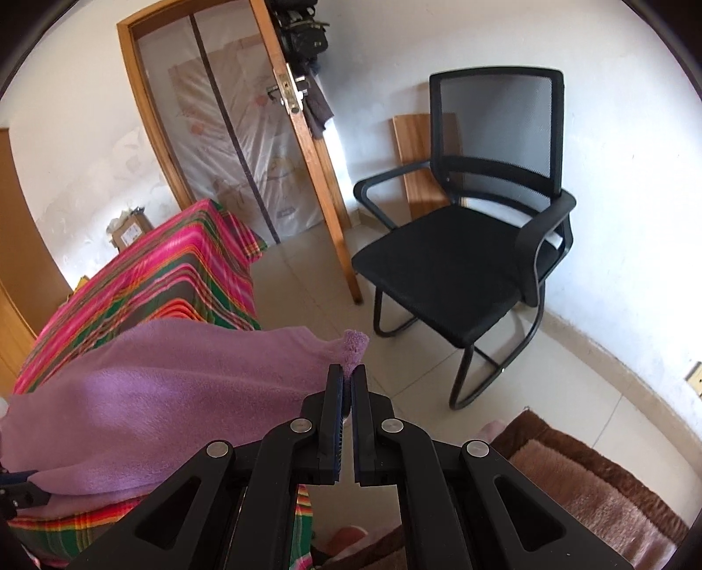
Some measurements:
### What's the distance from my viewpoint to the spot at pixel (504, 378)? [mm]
roughly 749 mm

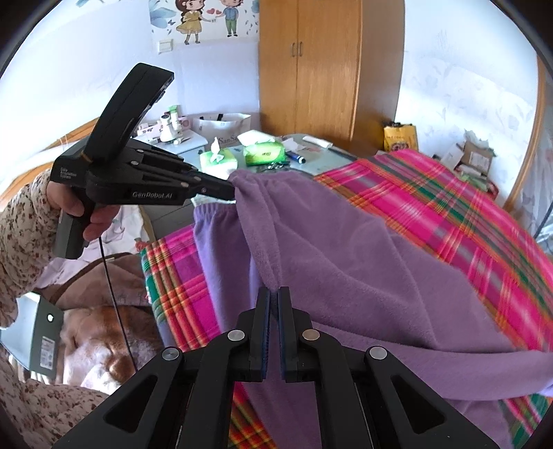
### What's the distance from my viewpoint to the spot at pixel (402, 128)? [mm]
roughly 1024 mm

